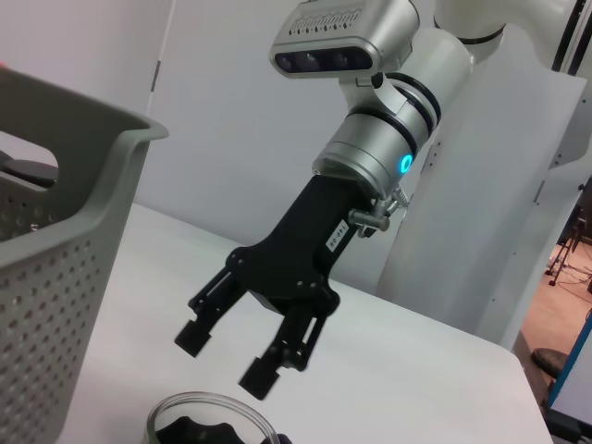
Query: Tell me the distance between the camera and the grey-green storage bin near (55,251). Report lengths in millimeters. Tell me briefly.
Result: Roughly 231 millimetres from the viewpoint.
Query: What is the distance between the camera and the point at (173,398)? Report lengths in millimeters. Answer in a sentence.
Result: I'd say 409 millimetres.
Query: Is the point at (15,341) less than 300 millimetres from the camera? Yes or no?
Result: Yes.
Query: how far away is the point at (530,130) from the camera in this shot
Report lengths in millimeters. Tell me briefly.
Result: Approximately 910 millimetres.
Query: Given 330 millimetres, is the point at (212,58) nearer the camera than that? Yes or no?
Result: No.
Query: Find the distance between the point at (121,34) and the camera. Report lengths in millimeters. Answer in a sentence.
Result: I'd say 718 millimetres.
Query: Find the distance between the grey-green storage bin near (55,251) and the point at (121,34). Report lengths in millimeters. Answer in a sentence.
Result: I get 561 millimetres.
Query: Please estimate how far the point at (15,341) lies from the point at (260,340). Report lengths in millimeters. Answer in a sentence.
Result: I get 338 millimetres.
